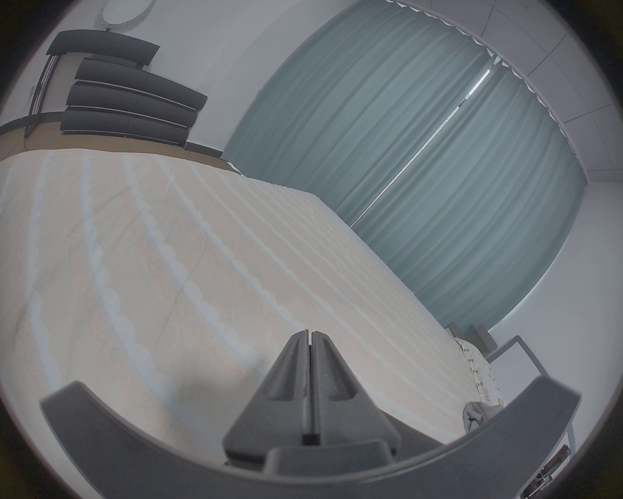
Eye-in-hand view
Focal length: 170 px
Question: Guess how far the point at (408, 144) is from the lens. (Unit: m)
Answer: Approximately 1.040 metres.

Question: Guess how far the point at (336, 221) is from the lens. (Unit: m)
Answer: Approximately 0.907 metres.

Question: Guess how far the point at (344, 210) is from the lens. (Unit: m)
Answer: Approximately 1.320 metres.

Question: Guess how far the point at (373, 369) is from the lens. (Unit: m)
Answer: Approximately 0.234 metres.

